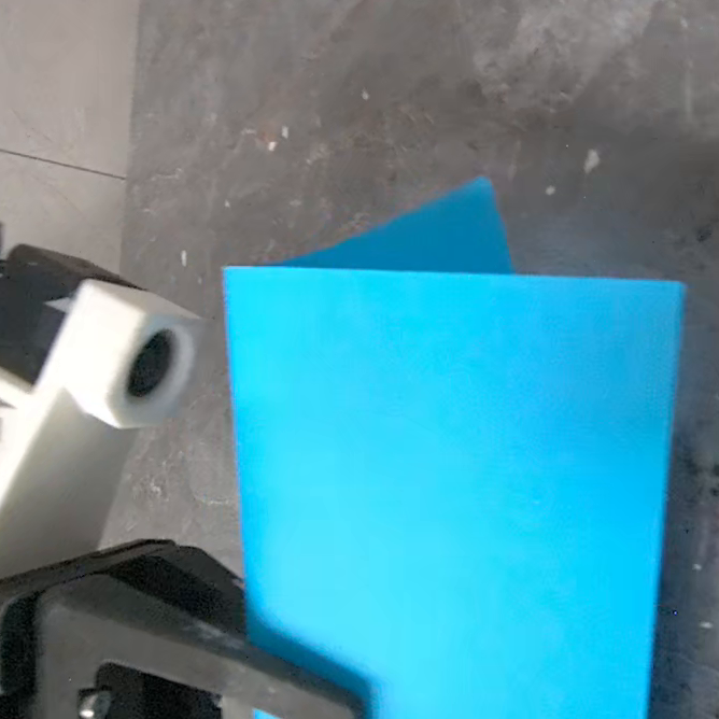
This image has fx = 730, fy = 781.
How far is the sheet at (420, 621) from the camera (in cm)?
16.6
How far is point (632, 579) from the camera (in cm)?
14.9
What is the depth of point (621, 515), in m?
0.15
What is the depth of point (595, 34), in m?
0.21
